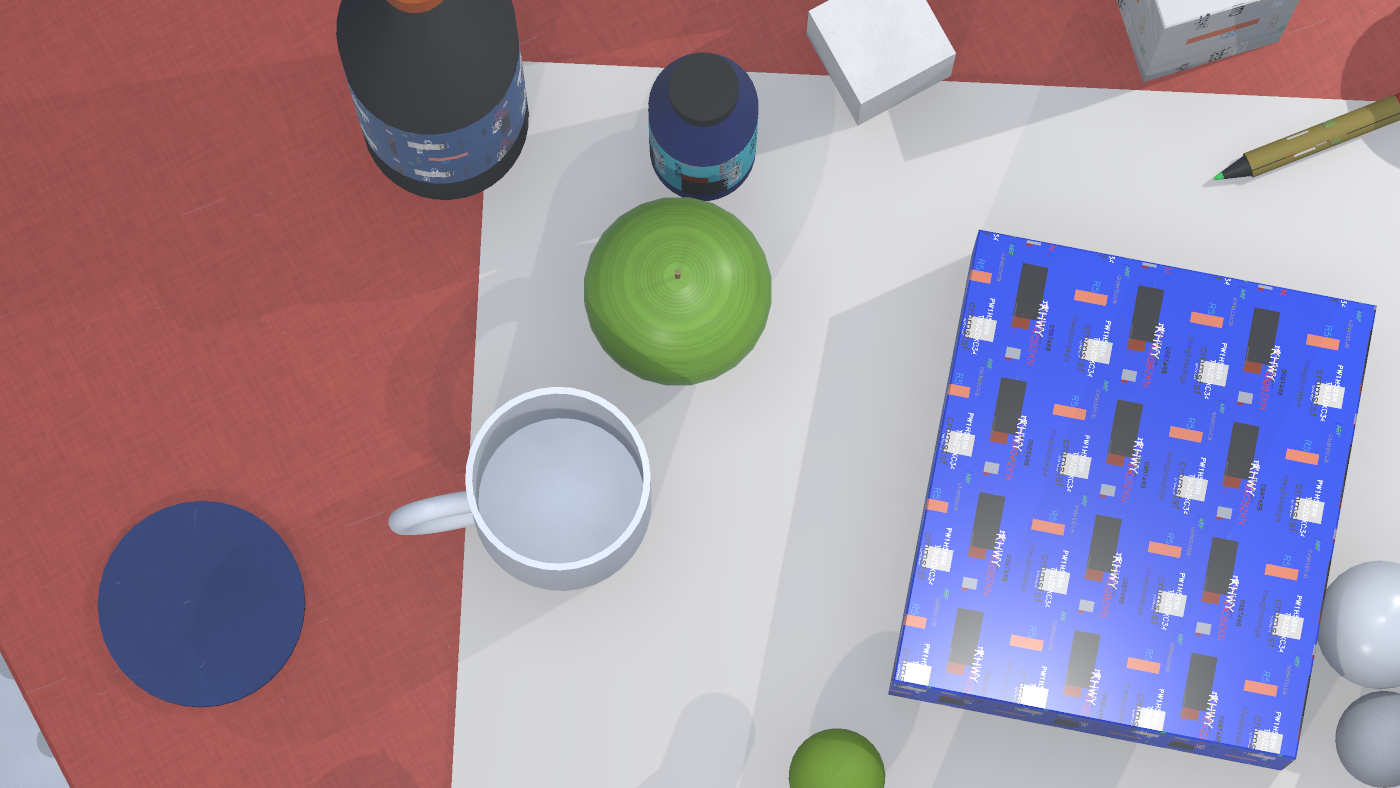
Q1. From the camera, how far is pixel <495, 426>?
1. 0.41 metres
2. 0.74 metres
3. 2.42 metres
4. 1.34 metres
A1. 3

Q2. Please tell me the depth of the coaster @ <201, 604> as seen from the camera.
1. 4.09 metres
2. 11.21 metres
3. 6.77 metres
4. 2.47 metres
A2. 4

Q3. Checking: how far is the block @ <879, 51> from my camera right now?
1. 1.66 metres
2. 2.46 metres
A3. 2

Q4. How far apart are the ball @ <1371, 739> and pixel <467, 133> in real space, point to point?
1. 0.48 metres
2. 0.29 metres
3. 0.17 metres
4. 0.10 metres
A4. 1

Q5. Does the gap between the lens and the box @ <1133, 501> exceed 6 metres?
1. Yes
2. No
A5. 2

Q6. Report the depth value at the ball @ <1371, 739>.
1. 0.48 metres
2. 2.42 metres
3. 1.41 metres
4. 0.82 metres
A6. 2

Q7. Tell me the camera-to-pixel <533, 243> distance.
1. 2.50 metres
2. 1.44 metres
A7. 1

